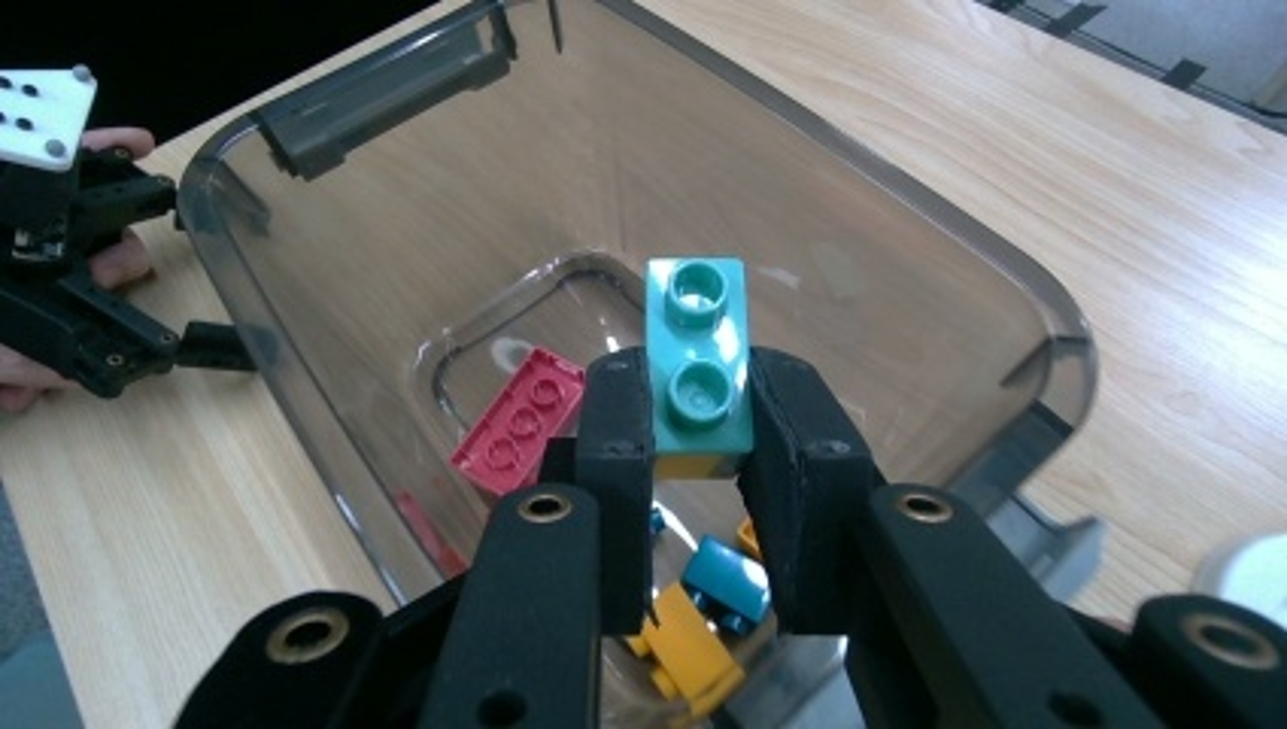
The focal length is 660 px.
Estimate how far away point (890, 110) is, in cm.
38.2
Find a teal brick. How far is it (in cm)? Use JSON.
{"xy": [711, 338], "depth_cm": 10.2}
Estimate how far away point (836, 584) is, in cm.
7.7
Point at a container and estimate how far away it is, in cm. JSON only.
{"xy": [432, 211], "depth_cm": 28.8}
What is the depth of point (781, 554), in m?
0.081
